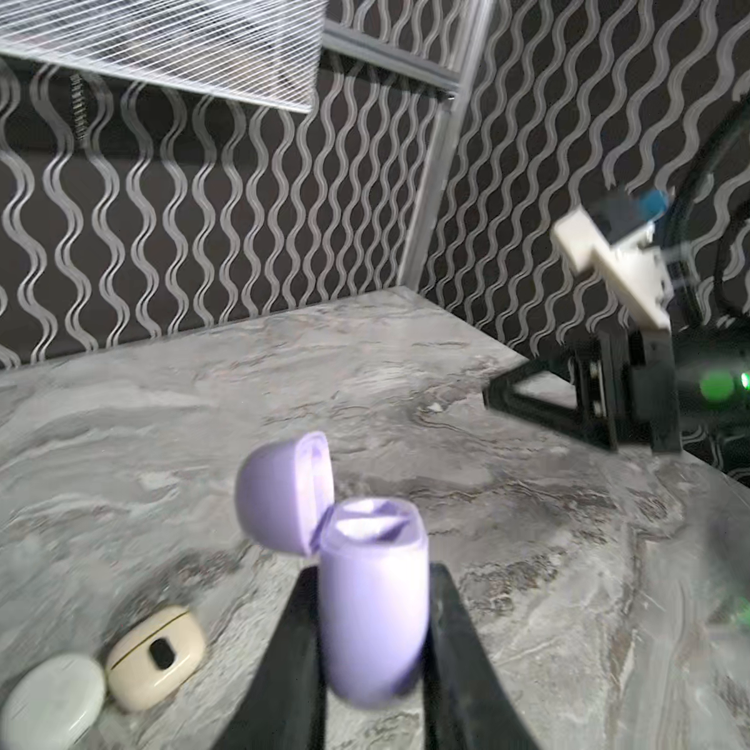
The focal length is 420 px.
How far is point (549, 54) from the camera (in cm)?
72.2
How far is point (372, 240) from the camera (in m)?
0.888
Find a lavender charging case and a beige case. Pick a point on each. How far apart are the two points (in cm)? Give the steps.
Lavender charging case: pixel (366, 535), depth ≈ 7.7 cm
Beige case: pixel (158, 654), depth ≈ 26.9 cm
Difference across the image ≈ 20.5 cm
Depth difference = 26.9 - 7.7 = 19.2 cm
Total distance = √(difference across the image² + depth difference²) = √(20.5² + 19.2²) = 28.1 cm
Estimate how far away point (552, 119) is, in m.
0.738
